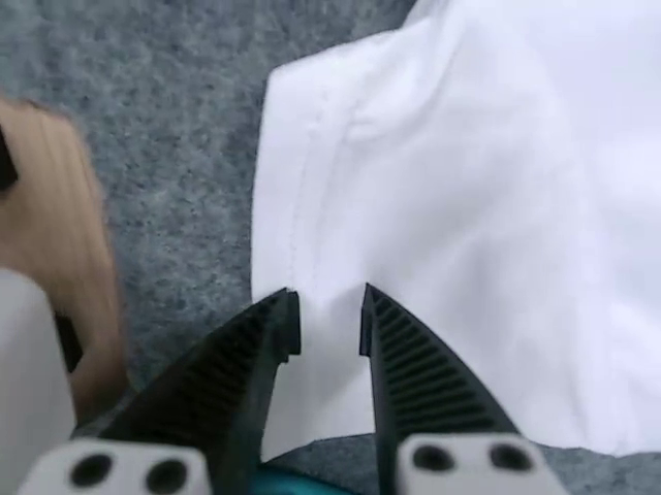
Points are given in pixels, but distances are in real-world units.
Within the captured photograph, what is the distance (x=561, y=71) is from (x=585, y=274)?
0.054 m

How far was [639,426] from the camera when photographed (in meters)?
0.145

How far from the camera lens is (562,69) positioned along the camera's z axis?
104mm

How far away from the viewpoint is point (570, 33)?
0.329 feet

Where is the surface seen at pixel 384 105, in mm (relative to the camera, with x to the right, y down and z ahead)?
(13, -30, 103)

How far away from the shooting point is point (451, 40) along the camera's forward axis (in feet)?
0.325

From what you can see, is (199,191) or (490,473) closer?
(490,473)

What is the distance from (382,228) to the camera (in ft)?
0.385

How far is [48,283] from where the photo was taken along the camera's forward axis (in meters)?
0.119

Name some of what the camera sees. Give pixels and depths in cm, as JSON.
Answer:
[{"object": "white shirt", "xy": [466, 207], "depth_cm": 11.7}]

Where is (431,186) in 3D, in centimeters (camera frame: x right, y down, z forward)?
(2.6, -1.3, 11.3)

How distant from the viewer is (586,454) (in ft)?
0.574

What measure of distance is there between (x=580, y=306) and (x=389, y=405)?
0.235 feet

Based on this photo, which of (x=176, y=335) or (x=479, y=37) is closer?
(x=479, y=37)

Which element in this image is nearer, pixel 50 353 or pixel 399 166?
pixel 50 353

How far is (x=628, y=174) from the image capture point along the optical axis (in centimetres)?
11.5

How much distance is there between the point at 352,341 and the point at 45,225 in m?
0.082

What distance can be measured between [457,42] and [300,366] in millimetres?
91
